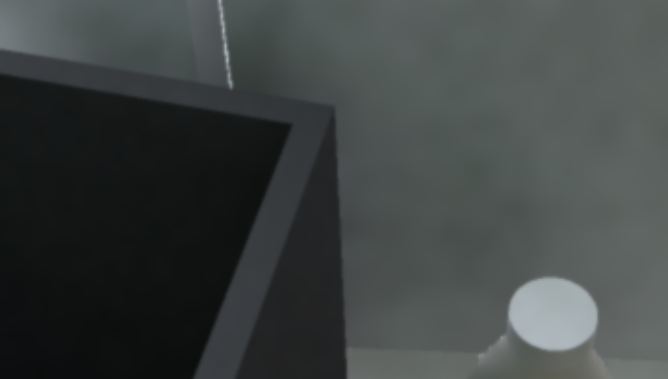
From the lens, the point at (295, 103) is about eighteen inches away.
The direct distance between the point at (4, 359) and the point at (353, 103) works out to eight inches.
From the look of it, the point at (294, 91) is twenty-one inches from the camera.
Straight-line distance, the point at (359, 255) to the point at (219, 171): five inches.
In camera coordinates, the point at (359, 255) has a depth of twenty-four inches.
The distance from the camera to the point at (4, 359) is twenty-four inches.
The z-distance from the camera to the point at (219, 171) is nineteen inches.
The scene depth at the point at (398, 223) is twenty-three inches.
